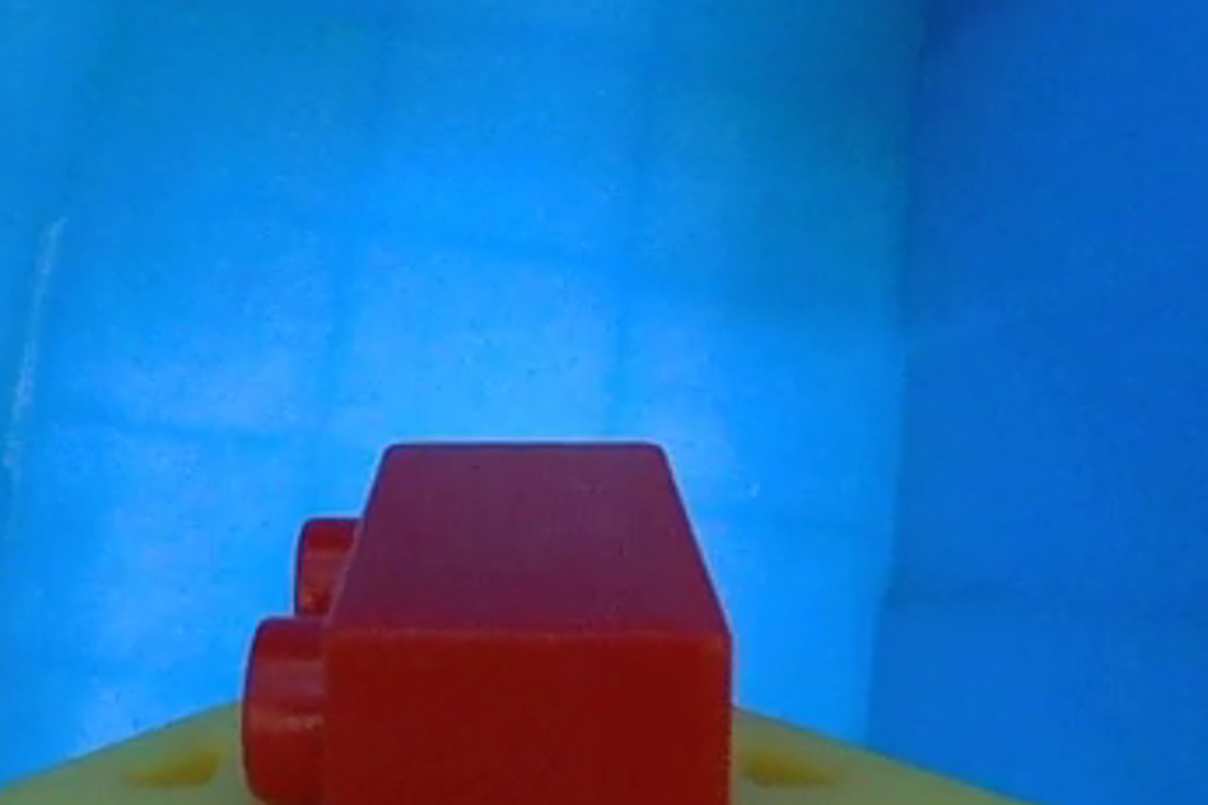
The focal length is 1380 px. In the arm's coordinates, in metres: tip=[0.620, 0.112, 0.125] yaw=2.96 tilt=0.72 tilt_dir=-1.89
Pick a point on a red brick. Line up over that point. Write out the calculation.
Red brick: at (505, 771)
Where the gripper would land: (477, 764)
Error right in the picture ≈ -0.003 m
Error up in the picture ≈ 0.003 m
Picture right, in the arm's axes = (cos(yaw), sin(yaw)) = (cos(2.96), sin(2.96)) = (-0.984, 0.181)
Picture up, in the arm's axes = (-sin(yaw), cos(yaw)) = (-0.181, -0.984)
Move = error right * picture right + error up * picture up = -0.003 * (-0.984, 0.181) + 0.003 * (-0.181, -0.984) = (0.002, -0.003) m
Target = tip + move = (0.620, 0.112) + (0.002, -0.003) = (0.622, 0.109) m
Distance to move = sqrt(0.002^2 + (-0.003)^2) = 0.004 m
Already lined up (within 0.02 m)? 0.004 < 0.02, so yes
